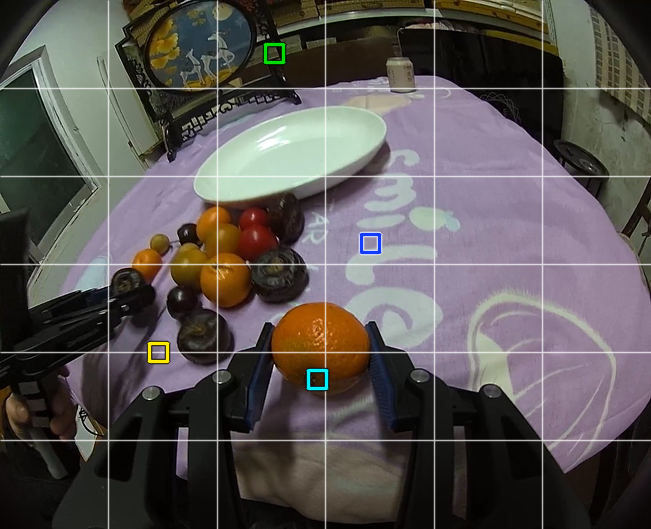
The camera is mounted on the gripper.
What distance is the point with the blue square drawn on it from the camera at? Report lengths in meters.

About 0.191 meters

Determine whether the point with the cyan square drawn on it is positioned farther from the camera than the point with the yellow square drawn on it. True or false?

False

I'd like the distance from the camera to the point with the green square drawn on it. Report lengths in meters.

About 0.951 meters

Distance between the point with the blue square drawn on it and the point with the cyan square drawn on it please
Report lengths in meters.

About 0.122 meters

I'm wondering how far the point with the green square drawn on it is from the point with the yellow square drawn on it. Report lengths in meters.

About 1.438 meters

